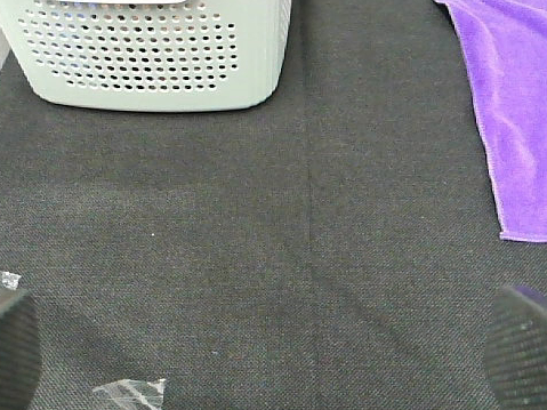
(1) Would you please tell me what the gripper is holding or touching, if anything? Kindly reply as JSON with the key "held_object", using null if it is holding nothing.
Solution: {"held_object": null}
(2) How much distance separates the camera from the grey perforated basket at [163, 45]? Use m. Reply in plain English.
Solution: It's about 0.43 meters away.
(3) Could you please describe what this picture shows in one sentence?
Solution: A pale grey plastic basket with rows of holes and a purple cloth lie on a dark woven surface, with bits of clear tape on the surface and dark gripper fingers at the lower left and right edges.
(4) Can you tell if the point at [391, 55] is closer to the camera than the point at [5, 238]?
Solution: no
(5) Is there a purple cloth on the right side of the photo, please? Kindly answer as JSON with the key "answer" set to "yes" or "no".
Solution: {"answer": "yes"}
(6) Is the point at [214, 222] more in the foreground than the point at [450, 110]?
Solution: yes
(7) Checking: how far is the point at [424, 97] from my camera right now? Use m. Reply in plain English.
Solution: Roughly 0.52 meters.
